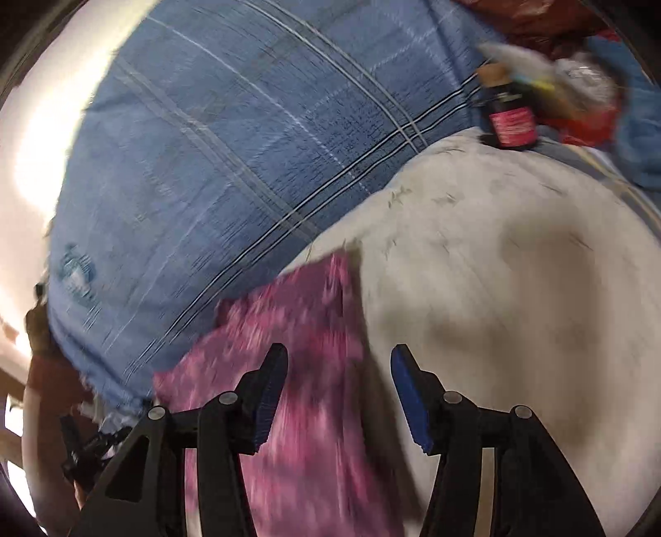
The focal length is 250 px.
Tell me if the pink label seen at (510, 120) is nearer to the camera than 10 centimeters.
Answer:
No
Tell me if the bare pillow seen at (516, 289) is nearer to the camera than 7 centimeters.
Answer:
No
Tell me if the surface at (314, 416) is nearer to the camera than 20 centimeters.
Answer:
Yes
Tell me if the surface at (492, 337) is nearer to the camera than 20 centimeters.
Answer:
Yes
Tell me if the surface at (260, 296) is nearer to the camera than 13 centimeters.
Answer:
No
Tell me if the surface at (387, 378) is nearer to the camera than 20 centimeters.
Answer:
Yes
